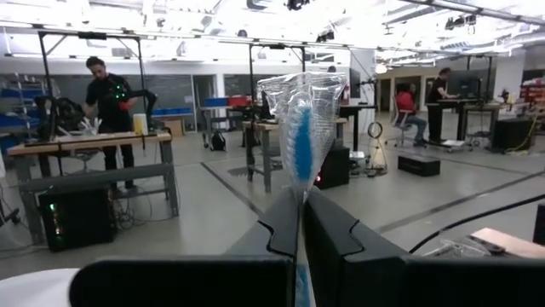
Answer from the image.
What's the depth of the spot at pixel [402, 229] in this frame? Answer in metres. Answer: 2.18
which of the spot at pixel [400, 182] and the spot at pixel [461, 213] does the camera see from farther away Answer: spot at pixel [400, 182]
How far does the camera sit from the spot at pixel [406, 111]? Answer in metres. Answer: 4.43
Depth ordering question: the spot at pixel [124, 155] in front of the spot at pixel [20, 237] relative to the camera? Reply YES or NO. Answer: NO
